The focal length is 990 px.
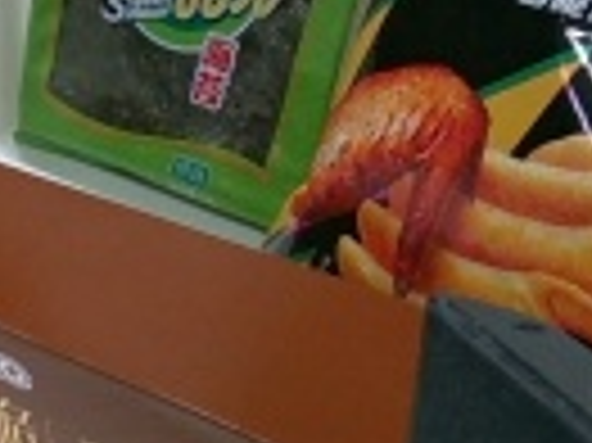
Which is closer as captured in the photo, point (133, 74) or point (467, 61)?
point (467, 61)

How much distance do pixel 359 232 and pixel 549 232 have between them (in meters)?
0.04

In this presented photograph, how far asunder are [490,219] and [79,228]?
0.09 metres

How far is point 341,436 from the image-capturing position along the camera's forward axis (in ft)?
0.59

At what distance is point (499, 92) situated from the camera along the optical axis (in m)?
0.21

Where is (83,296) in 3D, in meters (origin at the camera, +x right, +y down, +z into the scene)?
(-0.044, 0.015, 0.203)

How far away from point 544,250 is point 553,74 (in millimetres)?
33

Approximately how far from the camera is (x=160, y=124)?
0.30 meters

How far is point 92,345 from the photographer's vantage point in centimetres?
19.2

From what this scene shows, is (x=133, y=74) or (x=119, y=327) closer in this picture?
(x=119, y=327)

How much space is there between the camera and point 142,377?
187 mm

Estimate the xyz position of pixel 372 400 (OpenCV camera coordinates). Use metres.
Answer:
(0.013, 0.033, 0.189)

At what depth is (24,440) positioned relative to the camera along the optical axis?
216 millimetres

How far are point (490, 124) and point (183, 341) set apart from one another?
0.07 meters

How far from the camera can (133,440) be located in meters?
0.20

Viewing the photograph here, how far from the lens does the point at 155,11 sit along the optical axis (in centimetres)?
29.4

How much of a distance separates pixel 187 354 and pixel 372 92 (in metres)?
0.07

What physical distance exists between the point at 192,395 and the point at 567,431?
10.9 centimetres

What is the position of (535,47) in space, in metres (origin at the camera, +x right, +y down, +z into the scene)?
(0.043, -0.032, 0.205)

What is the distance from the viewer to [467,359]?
0.10m
